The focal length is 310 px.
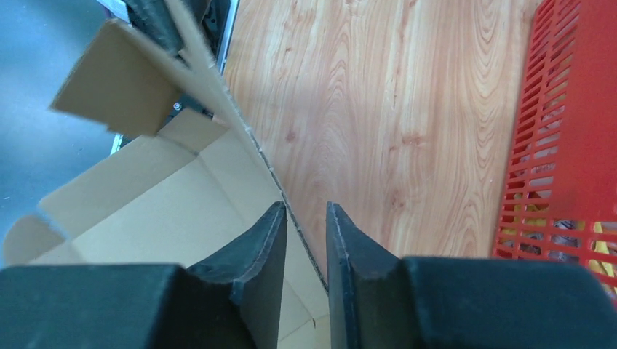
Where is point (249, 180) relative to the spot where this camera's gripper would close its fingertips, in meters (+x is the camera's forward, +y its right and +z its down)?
(0.227, -0.061, -0.008)

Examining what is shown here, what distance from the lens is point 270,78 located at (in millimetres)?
451

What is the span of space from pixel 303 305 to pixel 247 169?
18.7 centimetres

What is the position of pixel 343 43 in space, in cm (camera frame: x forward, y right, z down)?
(45.6, 5.6, -18.8)

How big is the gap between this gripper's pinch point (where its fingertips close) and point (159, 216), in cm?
28.3

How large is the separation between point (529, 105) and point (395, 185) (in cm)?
19.7

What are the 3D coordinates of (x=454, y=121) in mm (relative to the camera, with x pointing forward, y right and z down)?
(436, 209, -71)

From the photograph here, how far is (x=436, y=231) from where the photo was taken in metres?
0.415

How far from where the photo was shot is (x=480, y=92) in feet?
1.445

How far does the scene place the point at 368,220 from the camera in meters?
0.419

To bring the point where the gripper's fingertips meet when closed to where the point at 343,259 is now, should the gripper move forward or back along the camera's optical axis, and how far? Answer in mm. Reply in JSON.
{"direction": "back", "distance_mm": 69}

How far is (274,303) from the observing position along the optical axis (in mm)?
100

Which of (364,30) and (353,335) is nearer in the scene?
(353,335)

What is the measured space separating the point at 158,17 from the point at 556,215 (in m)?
0.357

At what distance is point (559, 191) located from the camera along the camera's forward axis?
296 millimetres

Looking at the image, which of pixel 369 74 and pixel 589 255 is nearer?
pixel 589 255

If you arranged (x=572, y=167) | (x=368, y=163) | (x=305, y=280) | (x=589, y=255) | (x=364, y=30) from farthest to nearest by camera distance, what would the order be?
(x=364, y=30)
(x=368, y=163)
(x=305, y=280)
(x=572, y=167)
(x=589, y=255)

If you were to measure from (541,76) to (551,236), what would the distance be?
8.11 inches

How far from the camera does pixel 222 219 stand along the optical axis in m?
0.380

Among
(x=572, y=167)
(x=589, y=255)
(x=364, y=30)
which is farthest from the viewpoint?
(x=364, y=30)

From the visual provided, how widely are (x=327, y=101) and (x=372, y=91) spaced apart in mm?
65

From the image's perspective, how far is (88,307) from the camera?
3.1 cm

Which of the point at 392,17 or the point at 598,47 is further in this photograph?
the point at 392,17

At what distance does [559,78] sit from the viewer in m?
0.351

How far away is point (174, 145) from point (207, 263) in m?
0.313

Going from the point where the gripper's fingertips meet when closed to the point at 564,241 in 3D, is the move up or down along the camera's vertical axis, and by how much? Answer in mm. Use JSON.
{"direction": "down", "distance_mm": 44}

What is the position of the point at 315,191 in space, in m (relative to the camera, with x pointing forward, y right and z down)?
(0.427, 0.014, 0.026)
